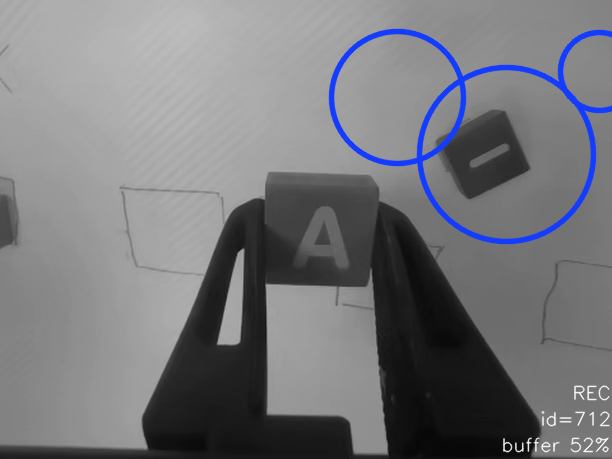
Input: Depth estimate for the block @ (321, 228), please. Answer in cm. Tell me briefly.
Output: Depth: 11.2 cm.
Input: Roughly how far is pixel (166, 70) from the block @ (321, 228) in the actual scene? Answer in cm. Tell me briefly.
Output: Estimated: 14.0 cm.
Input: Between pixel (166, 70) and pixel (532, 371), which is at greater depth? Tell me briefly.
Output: pixel (532, 371)
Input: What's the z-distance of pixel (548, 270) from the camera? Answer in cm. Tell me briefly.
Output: Looks like 22.1 cm.
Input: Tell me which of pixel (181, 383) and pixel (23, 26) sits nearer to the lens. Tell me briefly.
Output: Pixel (181, 383) is nearer.
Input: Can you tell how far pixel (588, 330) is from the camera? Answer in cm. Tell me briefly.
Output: It's 23.0 cm away.
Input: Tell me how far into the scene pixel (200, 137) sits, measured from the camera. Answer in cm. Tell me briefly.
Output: Pixel (200, 137) sits about 21.1 cm away.
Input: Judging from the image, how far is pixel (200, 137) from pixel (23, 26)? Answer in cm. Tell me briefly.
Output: roughly 10.4 cm
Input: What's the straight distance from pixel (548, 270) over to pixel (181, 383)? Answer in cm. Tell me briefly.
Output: Roughly 21.2 cm.
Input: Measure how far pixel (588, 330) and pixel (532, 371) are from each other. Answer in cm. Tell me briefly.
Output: approx 3.7 cm
